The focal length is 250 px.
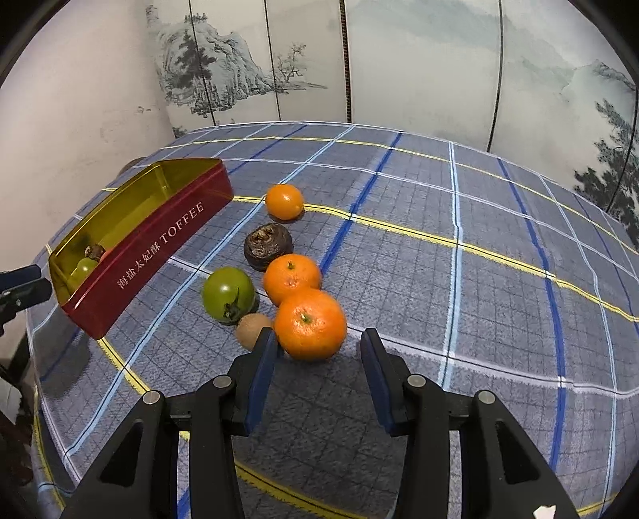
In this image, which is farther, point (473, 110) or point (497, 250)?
point (473, 110)

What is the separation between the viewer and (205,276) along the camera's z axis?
0.194 metres

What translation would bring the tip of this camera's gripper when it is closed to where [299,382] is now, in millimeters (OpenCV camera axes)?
(-11, 28, 2)

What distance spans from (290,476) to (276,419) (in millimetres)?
34

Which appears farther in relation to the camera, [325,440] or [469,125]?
[469,125]

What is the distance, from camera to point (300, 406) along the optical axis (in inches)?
4.80

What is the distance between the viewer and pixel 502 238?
0.198m

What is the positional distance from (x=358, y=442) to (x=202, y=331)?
12.6 cm

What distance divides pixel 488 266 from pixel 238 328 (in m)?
0.202

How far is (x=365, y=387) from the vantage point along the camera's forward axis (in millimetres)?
126

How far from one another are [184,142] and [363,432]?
2.404 ft

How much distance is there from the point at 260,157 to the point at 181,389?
1.138ft

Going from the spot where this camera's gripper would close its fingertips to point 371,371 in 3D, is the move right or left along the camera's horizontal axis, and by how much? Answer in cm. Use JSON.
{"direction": "right", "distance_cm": 2.0}

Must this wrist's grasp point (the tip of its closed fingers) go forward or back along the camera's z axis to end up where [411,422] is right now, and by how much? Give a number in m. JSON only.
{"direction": "back", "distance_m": 0.069}

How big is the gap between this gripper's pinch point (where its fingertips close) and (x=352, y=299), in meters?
0.049

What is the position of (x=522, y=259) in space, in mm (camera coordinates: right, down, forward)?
(199, -11, 176)

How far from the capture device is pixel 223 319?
0.477 feet

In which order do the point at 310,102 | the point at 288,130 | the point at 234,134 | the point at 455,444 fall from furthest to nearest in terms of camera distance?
the point at 310,102 > the point at 234,134 > the point at 288,130 > the point at 455,444

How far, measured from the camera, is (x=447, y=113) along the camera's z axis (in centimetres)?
57.4

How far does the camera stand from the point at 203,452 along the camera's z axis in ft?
0.141

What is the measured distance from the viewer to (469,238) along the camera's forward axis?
20.1 cm

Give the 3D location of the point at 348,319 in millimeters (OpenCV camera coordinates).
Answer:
(20, 31, 158)

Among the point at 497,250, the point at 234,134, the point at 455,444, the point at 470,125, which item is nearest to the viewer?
the point at 455,444

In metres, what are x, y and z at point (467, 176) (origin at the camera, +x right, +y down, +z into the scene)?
(0.217, -0.137, 0.287)

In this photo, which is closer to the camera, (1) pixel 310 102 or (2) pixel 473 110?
(2) pixel 473 110

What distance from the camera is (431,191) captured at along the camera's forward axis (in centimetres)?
25.6
